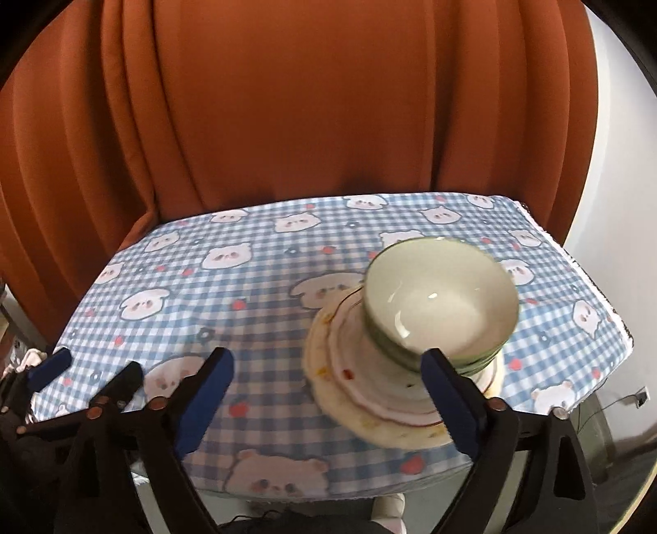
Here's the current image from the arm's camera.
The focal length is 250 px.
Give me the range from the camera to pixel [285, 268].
41.4 centimeters
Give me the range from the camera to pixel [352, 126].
49.6 centimeters
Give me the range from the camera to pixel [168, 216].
58.5 centimeters
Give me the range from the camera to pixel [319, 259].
42.8 centimeters
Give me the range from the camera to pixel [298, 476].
18.2 centimeters
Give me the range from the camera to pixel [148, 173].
46.6 centimeters
